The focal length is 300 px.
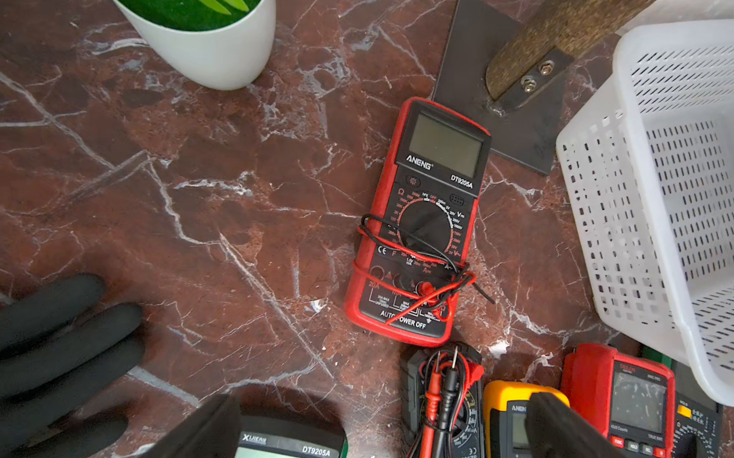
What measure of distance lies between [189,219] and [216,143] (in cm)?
6.1

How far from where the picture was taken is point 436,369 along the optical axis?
218 mm

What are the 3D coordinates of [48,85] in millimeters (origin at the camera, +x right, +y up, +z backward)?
(-230, 97, -233)

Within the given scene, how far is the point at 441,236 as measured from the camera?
0.785 ft

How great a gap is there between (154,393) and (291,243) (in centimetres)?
13.6

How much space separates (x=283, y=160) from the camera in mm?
258

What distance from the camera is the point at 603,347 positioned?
250 mm

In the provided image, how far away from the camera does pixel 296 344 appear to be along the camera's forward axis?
24.0cm

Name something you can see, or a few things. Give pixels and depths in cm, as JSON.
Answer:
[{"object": "red-cased multimeter", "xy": [419, 222], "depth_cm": 23.8}]

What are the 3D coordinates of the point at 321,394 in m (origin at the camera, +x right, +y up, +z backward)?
(-0.036, -0.124, -0.239)

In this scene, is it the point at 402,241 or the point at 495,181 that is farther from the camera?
the point at 495,181

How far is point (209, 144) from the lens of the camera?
0.248 meters

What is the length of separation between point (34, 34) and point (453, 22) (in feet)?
1.130

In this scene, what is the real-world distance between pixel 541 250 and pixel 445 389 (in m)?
0.175

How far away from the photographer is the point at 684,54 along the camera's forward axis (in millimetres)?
242

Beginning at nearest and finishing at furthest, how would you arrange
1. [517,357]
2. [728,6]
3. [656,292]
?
1. [656,292]
2. [517,357]
3. [728,6]

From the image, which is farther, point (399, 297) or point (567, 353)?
point (567, 353)

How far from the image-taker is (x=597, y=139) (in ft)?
0.839
